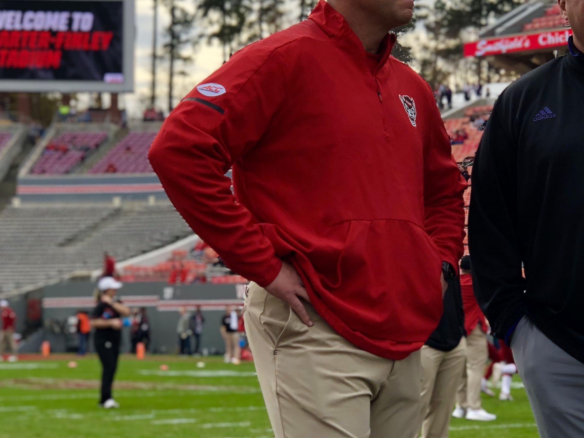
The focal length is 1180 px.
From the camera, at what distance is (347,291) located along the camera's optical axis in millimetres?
3230

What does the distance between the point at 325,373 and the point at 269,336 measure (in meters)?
0.20

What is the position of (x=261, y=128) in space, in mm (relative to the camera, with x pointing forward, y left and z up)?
(3299, 83, 252)

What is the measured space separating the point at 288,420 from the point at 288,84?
93 cm

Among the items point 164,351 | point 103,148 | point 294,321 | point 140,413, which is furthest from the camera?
point 103,148

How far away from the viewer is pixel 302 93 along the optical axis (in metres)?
3.32

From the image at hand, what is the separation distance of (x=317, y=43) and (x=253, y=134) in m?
0.34

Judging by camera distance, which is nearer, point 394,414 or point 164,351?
point 394,414

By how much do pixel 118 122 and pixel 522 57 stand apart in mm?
48729

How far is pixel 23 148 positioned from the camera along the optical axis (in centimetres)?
5635

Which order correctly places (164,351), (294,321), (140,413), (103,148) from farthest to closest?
(103,148)
(164,351)
(140,413)
(294,321)

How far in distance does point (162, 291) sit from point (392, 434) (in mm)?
34216

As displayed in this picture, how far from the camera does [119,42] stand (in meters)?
51.8

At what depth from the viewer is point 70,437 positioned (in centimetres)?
1268

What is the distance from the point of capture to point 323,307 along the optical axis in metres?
3.21

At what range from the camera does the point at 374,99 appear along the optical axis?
3.41 m

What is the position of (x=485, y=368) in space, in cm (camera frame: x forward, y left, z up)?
(1554, -257, -199)

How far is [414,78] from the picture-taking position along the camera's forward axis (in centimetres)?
371

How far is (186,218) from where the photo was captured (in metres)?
3.23

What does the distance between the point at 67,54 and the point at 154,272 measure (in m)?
16.1

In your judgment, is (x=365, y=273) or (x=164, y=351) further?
(x=164, y=351)

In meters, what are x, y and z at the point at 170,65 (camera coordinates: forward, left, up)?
(72.20, 7.30, 9.33)

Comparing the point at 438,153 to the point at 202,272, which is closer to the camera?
the point at 438,153
